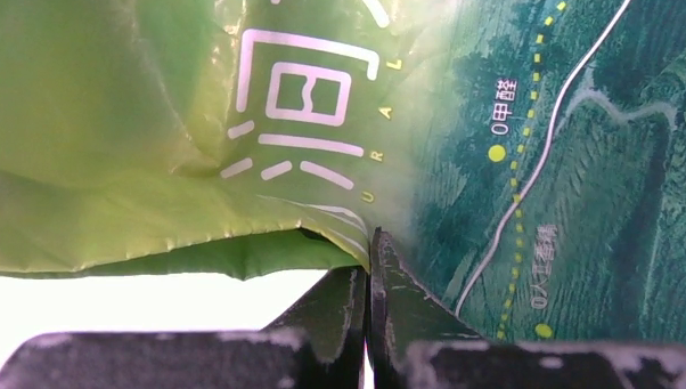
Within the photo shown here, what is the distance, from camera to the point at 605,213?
135 millimetres

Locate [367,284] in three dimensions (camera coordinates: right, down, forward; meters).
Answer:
(0.005, 0.019, 0.106)

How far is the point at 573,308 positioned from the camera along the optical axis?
135 mm

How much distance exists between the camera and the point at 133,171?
150mm

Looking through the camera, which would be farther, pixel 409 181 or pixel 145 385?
pixel 409 181

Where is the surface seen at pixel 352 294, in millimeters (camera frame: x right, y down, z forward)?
(2, 20, 97)

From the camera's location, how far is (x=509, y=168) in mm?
140

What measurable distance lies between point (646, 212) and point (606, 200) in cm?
1.1

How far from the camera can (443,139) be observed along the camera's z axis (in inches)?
5.64

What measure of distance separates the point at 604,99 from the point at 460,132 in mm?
42

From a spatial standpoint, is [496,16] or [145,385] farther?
[496,16]

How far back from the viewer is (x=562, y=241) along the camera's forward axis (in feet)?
0.448

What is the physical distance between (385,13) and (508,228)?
0.238 ft

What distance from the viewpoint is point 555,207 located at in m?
0.138

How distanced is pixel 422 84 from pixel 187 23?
7.1 cm

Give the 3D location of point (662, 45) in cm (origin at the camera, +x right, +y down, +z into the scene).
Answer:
(9.1, -4.3, 13.2)

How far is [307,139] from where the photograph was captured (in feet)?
0.479

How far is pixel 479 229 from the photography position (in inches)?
5.53

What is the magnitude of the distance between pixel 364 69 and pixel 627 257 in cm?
9.2

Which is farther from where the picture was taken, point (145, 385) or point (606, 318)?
point (606, 318)

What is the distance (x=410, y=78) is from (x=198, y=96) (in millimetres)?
63
